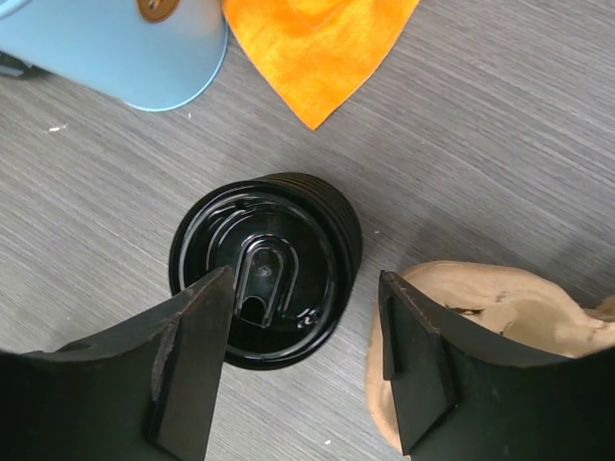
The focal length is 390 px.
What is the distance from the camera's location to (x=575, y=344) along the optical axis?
18.9 centimetres

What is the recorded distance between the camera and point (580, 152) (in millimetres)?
236

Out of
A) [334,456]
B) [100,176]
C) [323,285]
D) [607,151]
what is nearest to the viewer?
[323,285]

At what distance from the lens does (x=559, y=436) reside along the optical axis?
45mm

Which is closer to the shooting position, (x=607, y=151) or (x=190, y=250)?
(x=190, y=250)

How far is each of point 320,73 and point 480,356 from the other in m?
0.23

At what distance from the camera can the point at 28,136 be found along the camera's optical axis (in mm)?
305

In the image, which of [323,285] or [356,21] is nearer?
[323,285]

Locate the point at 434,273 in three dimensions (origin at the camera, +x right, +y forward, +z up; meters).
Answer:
(0.062, 0.192, -0.021)

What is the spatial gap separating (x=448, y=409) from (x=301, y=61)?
0.23 metres

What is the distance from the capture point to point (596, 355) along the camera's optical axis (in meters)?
0.04

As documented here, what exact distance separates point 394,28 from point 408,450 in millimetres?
236

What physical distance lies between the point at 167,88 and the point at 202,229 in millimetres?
118

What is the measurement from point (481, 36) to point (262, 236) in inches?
7.32

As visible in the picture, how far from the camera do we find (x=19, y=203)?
1.016 feet

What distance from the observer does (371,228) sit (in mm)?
262

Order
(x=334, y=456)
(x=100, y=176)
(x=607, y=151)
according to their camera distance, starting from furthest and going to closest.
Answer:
(x=100, y=176)
(x=334, y=456)
(x=607, y=151)

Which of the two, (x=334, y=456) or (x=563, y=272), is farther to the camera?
(x=334, y=456)

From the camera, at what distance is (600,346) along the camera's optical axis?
0.612ft

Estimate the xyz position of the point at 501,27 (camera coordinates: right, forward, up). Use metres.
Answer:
(0.120, 0.240, 0.125)

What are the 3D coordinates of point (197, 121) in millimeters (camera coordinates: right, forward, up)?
(-78, 279, 78)

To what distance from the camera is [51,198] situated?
11.97 inches

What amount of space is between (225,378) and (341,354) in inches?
3.45
